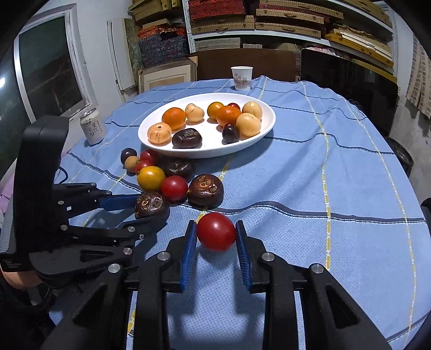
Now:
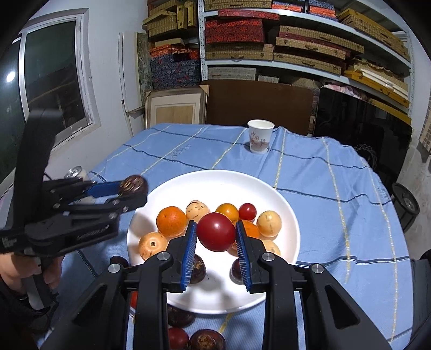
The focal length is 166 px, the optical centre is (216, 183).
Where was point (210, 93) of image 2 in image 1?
[199, 63]
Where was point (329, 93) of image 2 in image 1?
[311, 54]
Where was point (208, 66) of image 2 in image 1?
[195, 40]
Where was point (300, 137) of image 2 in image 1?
[280, 82]
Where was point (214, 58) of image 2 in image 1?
[200, 32]
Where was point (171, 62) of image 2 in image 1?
[160, 41]
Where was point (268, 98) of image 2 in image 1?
[254, 62]
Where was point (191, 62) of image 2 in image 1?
[178, 39]
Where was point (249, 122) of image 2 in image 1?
[232, 67]
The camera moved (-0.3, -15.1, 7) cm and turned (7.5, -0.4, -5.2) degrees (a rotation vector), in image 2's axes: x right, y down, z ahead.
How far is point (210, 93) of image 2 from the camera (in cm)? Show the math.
Same point in image 1: (199, 63)
Lens distortion: too large to triangulate
Depth by eye ≈ 121.4 cm
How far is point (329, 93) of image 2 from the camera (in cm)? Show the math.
Same point in image 1: (311, 54)
Lens distortion: too large to triangulate
Depth by eye ≈ 81.9 cm
